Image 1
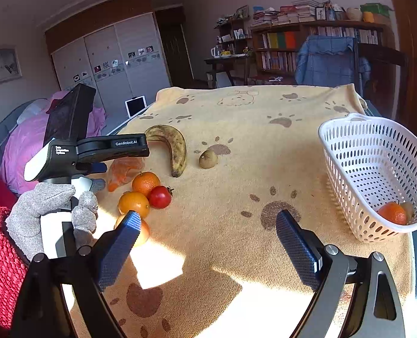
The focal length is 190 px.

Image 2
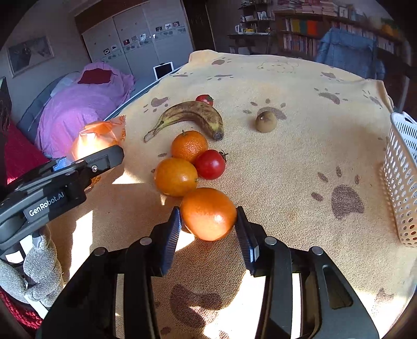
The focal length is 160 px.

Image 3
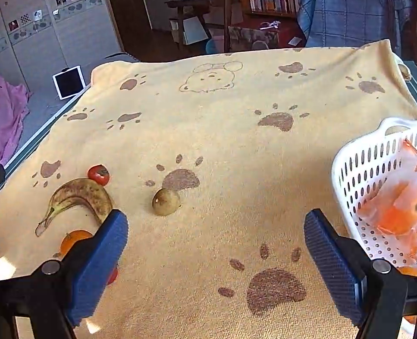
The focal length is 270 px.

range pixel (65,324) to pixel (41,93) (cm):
260
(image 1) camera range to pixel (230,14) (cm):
222
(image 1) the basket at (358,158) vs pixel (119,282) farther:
basket at (358,158)
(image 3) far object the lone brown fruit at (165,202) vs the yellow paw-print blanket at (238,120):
yellow paw-print blanket
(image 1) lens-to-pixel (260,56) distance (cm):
189
